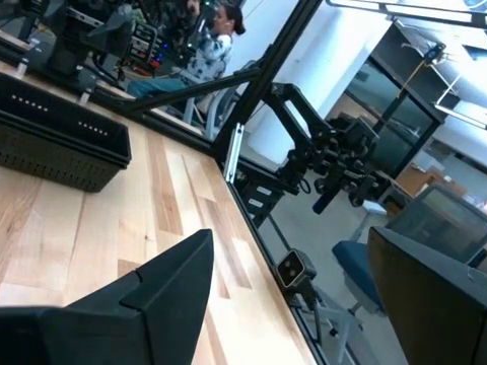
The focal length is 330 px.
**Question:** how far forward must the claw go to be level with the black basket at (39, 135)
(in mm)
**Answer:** It's 238mm.

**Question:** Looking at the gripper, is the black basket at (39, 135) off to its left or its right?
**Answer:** Left.

